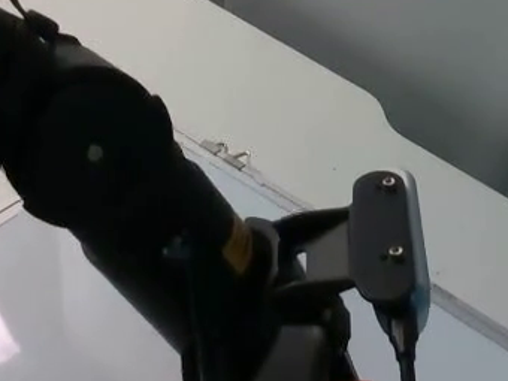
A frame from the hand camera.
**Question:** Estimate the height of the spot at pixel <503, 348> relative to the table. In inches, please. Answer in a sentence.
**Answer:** The spot at pixel <503, 348> is 0.0 inches above the table.

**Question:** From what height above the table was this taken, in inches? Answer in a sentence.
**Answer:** The lens's height over the table is 19.7 inches.

